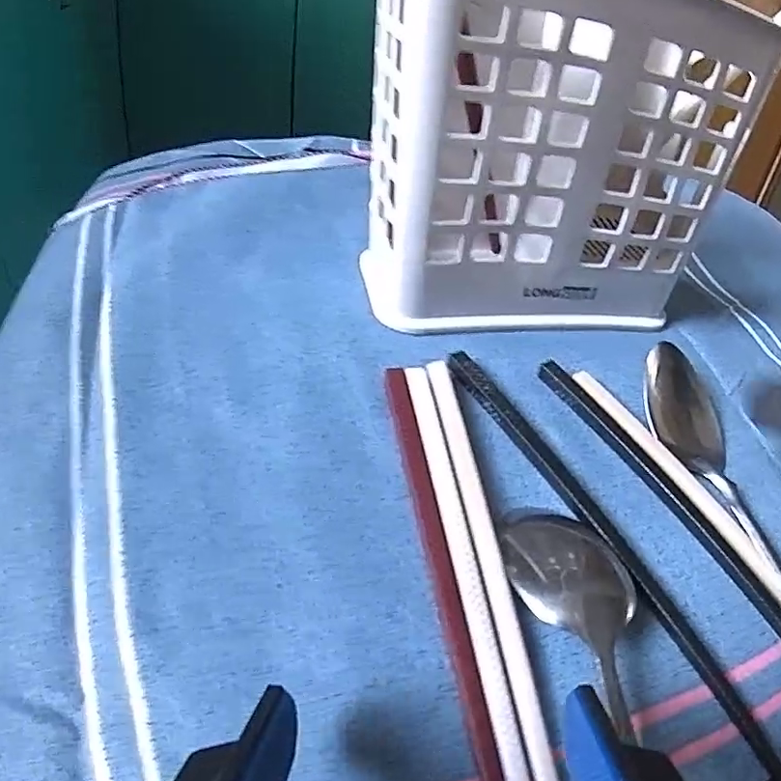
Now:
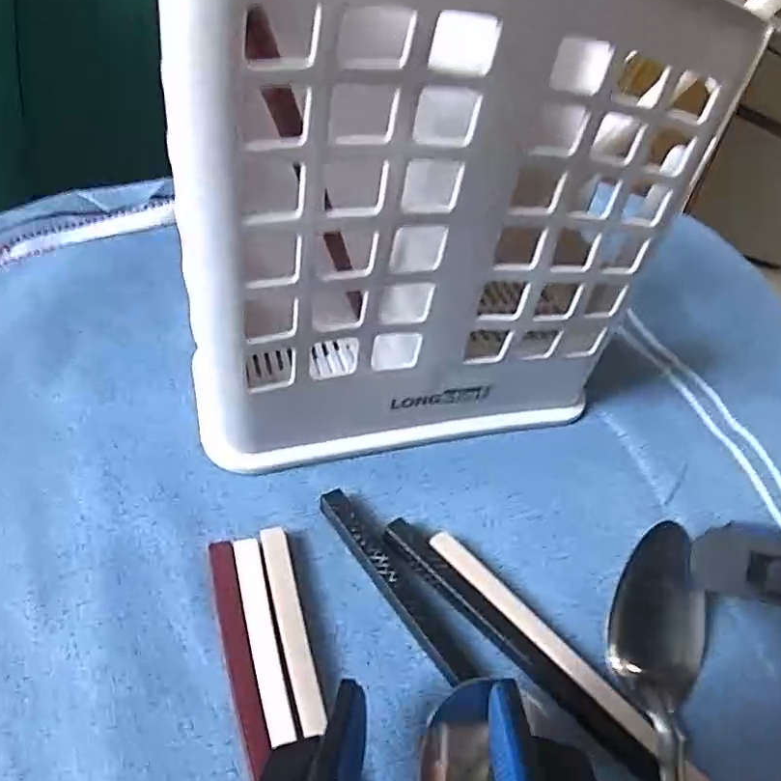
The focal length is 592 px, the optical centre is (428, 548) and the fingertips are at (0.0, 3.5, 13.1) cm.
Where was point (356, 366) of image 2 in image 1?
[504, 256]
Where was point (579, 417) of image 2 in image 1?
[662, 328]
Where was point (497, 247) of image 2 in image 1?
[607, 178]
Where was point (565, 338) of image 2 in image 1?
[651, 256]
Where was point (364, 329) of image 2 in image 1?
[513, 227]
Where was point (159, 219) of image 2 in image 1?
[318, 163]
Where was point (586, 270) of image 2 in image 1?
[667, 203]
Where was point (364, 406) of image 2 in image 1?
[505, 291]
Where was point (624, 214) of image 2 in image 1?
[694, 166]
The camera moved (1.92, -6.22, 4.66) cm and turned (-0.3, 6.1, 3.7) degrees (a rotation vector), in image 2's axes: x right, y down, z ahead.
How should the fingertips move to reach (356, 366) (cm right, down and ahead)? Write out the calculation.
In image 1: (504, 256)
Lens distortion: too large to triangulate
Estimated depth ≈ 15.8 cm
Right of the camera ≈ -2.0 cm
Down from the camera ≈ -5.1 cm
From the fingertips = (right, down, depth) - fingertips = (-2.0, -5.1, 15.8) - (0.0, 3.5, 13.1) = (-2.0, -8.6, 2.7) cm
Between the fingers? no
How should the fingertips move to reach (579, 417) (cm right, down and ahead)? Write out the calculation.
In image 1: (662, 328)
Lens distortion: too large to triangulate
Estimated depth ≈ 21.5 cm
Right of the camera ≈ 5.7 cm
Down from the camera ≈ -5.0 cm
From the fingertips = (right, down, depth) - fingertips = (5.7, -5.0, 21.5) - (0.0, 3.5, 13.1) = (5.7, -8.5, 8.4) cm
Between the fingers? no
